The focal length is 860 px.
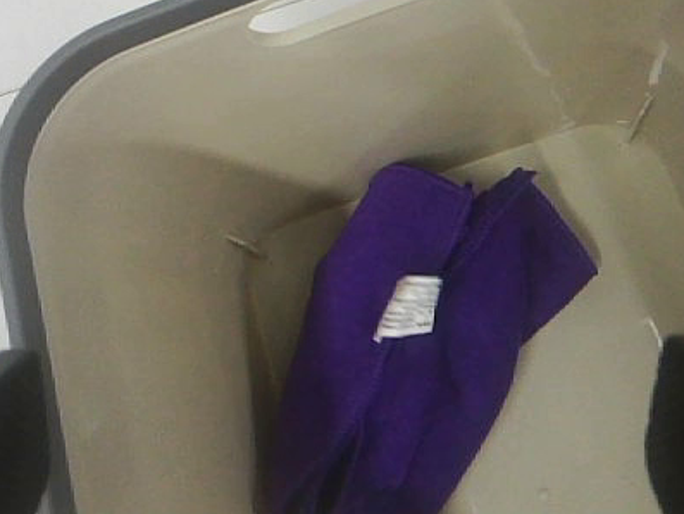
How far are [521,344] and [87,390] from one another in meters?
0.210

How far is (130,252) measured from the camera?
0.975 ft

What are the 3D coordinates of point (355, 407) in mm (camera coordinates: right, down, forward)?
(6, 62, 361)

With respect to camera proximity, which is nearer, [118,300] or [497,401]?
[118,300]

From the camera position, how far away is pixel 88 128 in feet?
0.909

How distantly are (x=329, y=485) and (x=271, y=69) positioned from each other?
18.0 centimetres

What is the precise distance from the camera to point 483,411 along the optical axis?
0.383m

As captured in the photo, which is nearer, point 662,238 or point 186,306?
point 186,306

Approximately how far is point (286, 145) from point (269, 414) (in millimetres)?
126

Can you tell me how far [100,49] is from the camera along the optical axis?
0.263m

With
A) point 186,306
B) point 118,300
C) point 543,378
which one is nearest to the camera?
point 118,300

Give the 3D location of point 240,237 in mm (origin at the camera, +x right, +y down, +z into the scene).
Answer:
(-48, -9, 405)

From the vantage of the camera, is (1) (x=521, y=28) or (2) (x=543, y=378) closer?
(1) (x=521, y=28)

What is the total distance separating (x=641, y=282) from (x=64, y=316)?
26.3 cm

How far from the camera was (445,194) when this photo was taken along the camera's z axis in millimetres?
379

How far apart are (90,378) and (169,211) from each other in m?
0.089

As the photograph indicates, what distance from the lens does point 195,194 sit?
0.342 metres

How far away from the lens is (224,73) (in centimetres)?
28.4

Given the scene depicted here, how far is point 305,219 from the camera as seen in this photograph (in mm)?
423

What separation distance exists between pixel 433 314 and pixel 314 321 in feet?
0.169

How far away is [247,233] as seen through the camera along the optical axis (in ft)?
1.336

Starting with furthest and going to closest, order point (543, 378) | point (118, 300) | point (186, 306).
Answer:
point (543, 378), point (186, 306), point (118, 300)

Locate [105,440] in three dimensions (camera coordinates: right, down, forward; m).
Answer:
(-0.068, 0.053, 0.257)
